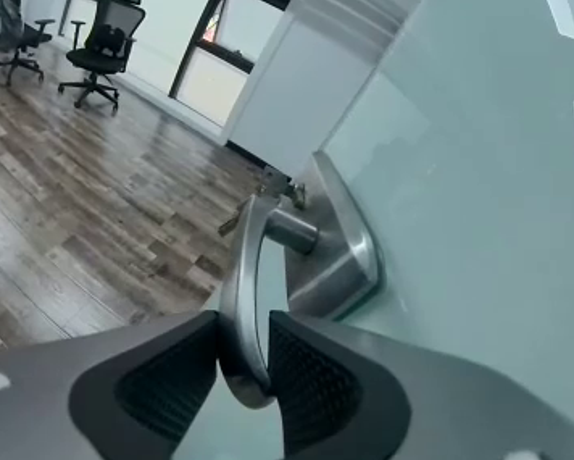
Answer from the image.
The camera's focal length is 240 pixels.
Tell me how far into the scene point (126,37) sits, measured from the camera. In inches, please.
About 57 in from the camera.

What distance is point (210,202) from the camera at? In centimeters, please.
Point (210,202) sits about 171 cm away.

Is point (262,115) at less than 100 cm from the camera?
no

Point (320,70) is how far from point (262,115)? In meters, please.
It's about 0.70 m.

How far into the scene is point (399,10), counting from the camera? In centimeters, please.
Looks like 135 cm.

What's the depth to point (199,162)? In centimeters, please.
Looks like 195 cm.

